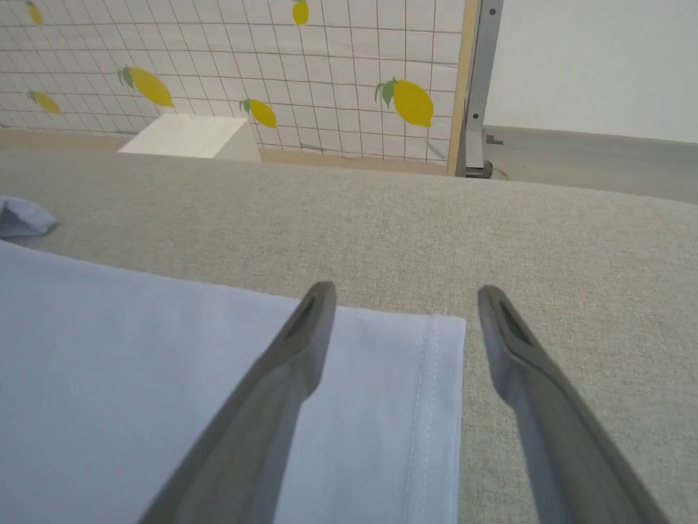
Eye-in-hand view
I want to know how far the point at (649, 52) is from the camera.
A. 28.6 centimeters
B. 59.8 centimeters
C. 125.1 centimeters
B.
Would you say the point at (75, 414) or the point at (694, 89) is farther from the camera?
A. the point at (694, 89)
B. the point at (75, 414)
A.
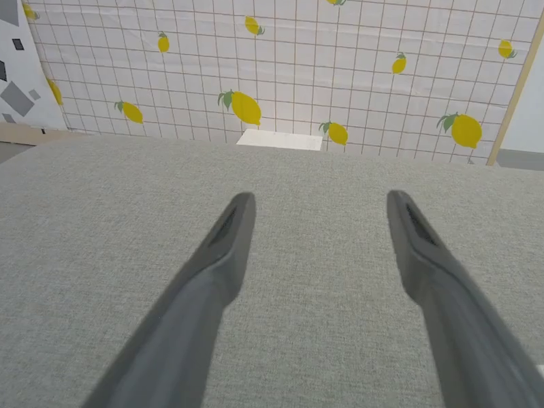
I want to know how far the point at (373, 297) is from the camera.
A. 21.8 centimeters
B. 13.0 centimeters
A.
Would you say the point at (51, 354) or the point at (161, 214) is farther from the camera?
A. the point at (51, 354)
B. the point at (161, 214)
B.
